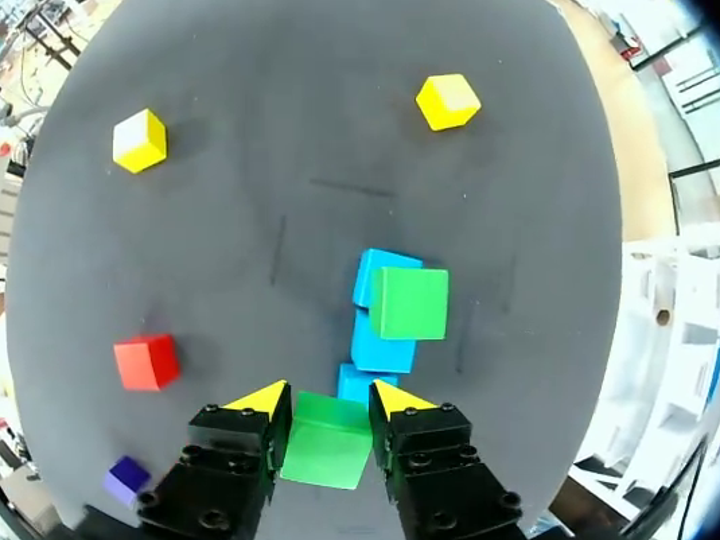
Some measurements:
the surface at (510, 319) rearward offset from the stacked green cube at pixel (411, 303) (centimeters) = 6.7
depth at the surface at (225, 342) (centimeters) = 15.7
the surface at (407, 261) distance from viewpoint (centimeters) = 14.2
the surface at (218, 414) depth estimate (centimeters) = 6.4
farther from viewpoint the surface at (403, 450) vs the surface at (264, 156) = surface at (264, 156)
